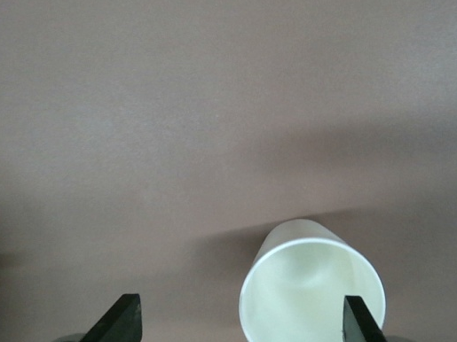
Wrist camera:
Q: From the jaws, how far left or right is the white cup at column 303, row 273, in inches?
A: right 1.6
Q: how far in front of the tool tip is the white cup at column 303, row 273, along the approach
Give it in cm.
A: 9.4
